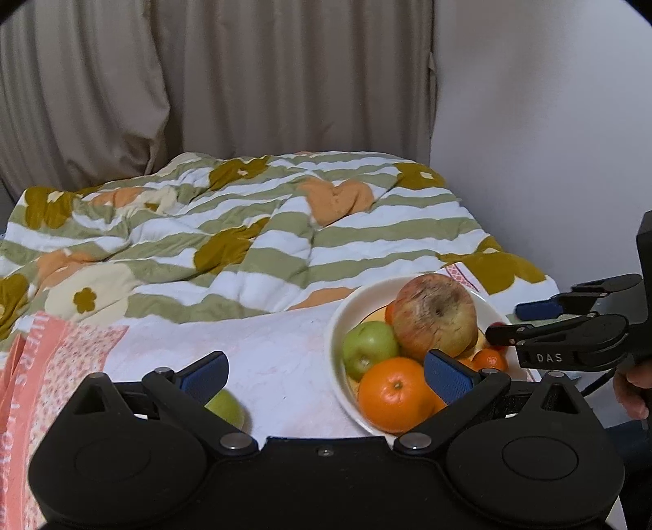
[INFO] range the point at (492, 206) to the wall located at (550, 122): 38.7 cm
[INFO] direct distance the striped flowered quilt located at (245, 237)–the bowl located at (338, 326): 49.3 cm
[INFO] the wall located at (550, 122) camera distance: 56.1 cm
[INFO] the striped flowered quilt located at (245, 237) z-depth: 70.9 cm
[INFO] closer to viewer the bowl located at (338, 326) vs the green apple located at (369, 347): the green apple
